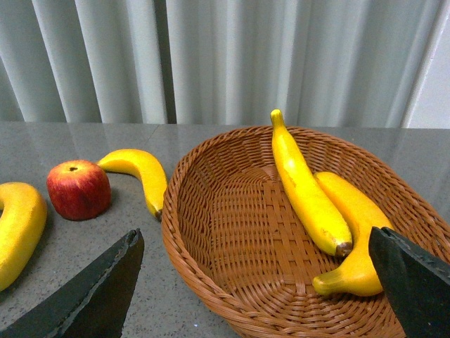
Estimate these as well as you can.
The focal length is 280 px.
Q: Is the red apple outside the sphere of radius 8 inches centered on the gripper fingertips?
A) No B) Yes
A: B
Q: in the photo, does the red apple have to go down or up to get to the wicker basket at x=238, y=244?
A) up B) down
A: B
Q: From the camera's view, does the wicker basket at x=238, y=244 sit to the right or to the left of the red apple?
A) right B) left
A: A
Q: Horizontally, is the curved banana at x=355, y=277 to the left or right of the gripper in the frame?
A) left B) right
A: B
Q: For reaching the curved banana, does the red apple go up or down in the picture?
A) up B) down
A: B
